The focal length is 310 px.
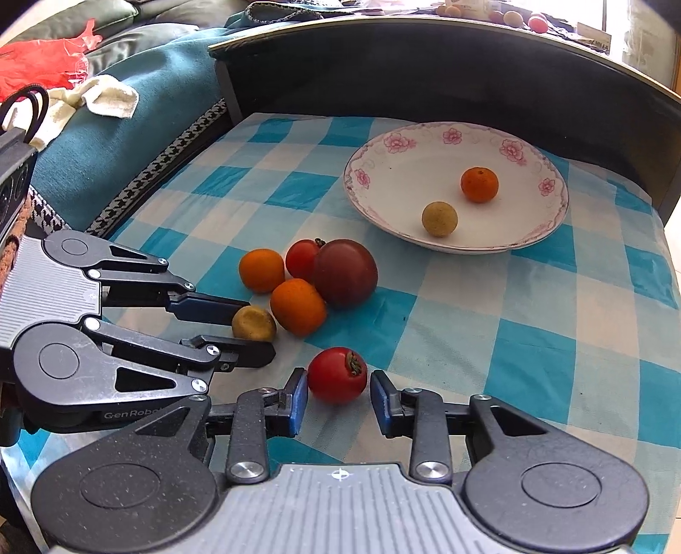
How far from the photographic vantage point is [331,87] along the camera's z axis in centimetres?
33.1

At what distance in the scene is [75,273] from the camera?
12.2cm

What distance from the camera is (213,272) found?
24.7cm

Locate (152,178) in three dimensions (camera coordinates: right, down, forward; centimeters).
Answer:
(-26.1, -16.9, 35.7)

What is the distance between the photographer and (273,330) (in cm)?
19.4

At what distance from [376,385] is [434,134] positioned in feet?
0.866

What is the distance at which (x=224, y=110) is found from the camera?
0.416 m

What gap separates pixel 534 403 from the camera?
0.145 m

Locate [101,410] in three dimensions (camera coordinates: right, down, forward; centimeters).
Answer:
(-8.7, 4.0, 8.5)

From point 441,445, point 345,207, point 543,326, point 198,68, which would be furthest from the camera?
point 198,68

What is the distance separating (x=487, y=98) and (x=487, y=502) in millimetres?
350

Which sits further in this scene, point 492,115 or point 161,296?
point 492,115

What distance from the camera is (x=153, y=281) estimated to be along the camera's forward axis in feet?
0.519

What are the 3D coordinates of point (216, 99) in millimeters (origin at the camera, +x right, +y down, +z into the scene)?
(-195, -318, 395)

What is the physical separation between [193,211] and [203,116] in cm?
20.8

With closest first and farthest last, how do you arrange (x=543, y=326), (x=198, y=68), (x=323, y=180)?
1. (x=543, y=326)
2. (x=323, y=180)
3. (x=198, y=68)

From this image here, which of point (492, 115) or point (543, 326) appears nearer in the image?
point (543, 326)

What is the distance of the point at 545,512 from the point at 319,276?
0.167 meters

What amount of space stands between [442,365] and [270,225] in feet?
0.612

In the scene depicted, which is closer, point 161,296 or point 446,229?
point 161,296

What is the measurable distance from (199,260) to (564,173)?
1.164ft

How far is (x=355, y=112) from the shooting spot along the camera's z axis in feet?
1.142

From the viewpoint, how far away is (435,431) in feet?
0.237
